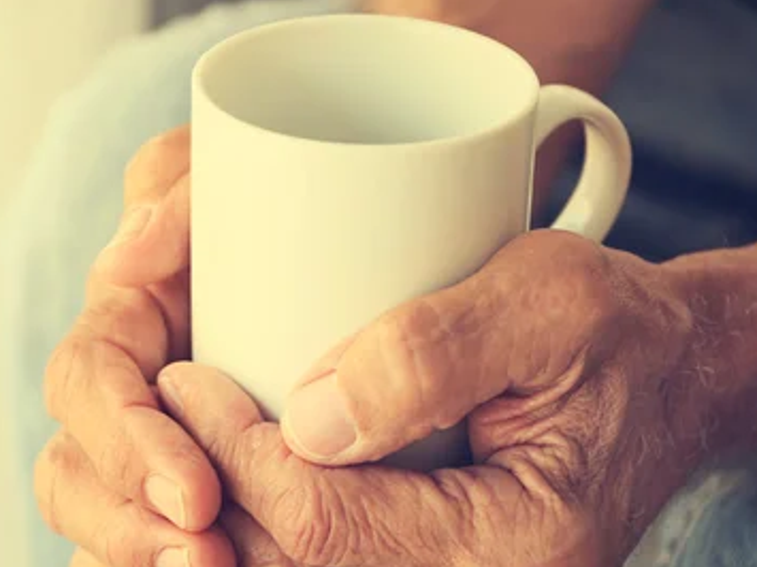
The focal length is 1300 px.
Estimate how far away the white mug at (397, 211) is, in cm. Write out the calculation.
Edge pixels: (191, 188), (628, 188)
Real size ≈ 13.6 cm
Size in pixels = 628 - 191 = 437 px
Distance = focal length · real size / size in pixels = 1300 · 13.6 / 437 = 40.5 cm
